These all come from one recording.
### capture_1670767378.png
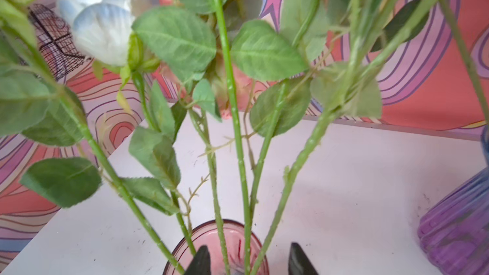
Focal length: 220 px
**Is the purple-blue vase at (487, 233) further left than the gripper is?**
No

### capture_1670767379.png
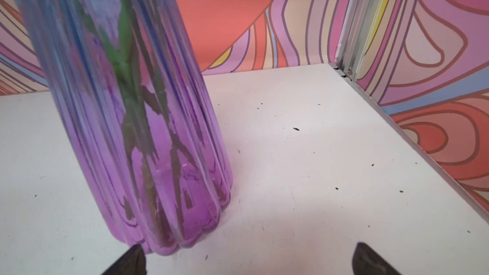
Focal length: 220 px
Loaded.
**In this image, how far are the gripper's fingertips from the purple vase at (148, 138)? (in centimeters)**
7.1

